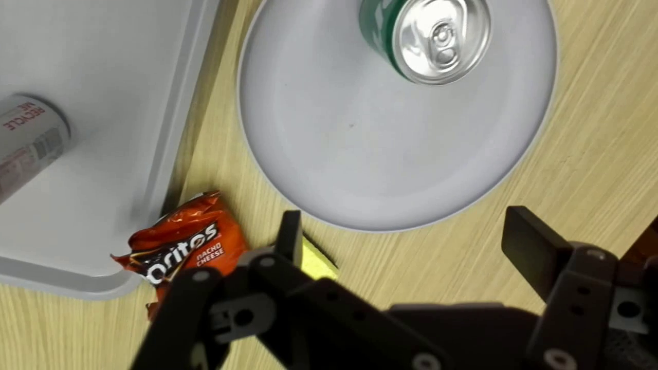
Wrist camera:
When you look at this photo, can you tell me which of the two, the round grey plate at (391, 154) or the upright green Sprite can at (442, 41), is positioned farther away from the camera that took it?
The round grey plate
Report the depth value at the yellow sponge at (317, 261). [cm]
38.7 cm
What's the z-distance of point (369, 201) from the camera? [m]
0.372 m
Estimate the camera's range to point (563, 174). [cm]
38.0 cm
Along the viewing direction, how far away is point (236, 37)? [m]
0.291 m
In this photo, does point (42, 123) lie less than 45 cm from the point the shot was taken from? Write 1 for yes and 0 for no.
1
